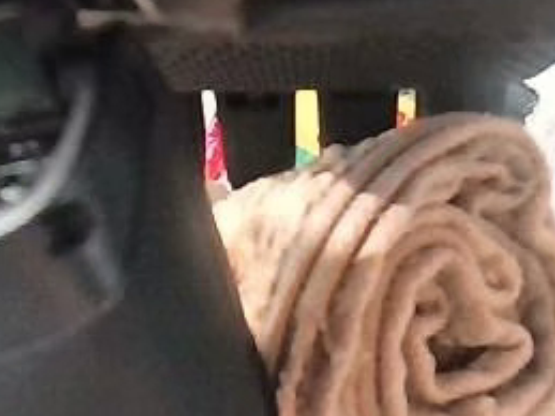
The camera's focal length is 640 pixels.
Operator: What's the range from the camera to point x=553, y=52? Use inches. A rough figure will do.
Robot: Around 3in.
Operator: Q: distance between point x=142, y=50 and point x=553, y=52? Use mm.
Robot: Somewhere around 41mm.
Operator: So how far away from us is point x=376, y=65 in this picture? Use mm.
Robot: It's 70mm away.
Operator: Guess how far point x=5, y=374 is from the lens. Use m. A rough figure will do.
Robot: Somewhere near 0.06m.
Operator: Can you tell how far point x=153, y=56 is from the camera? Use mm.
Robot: Maybe 66mm.
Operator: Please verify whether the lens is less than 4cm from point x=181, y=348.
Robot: no
